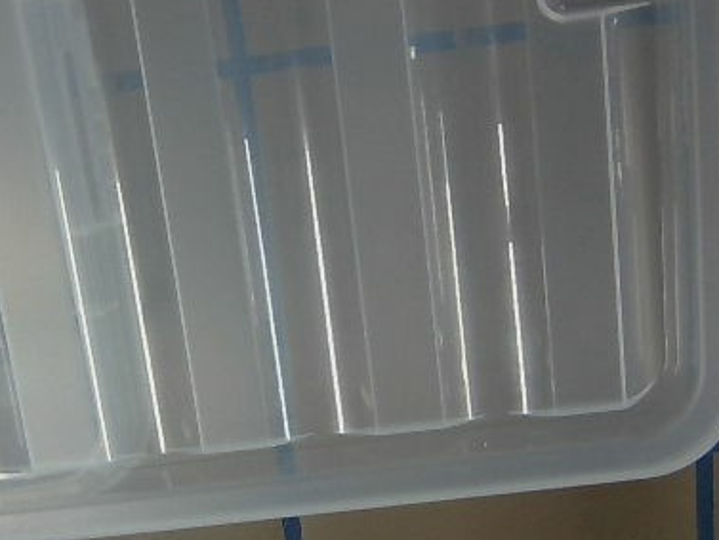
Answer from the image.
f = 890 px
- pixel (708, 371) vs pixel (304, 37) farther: pixel (304, 37)
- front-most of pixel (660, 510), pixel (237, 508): pixel (237, 508)
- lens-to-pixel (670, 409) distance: 0.31 m
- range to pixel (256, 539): 0.52 m
